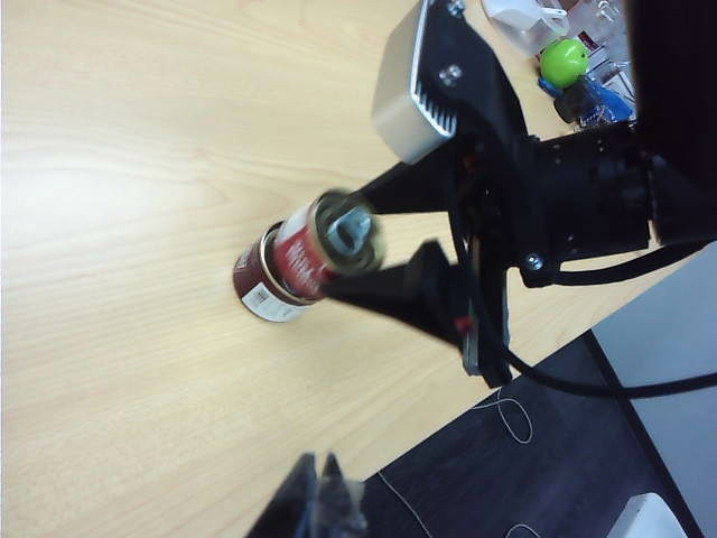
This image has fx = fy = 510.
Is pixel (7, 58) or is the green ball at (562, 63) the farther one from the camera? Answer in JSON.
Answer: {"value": "green ball at (562, 63)"}
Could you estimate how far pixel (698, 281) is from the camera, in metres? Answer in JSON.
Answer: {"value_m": 1.918}
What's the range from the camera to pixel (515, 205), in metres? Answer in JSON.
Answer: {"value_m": 0.220}
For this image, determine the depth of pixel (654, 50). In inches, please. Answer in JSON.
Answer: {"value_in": 6.9}
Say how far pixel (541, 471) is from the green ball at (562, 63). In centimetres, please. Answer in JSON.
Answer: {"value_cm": 122.1}
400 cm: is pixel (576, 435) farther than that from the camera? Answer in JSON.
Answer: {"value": false}
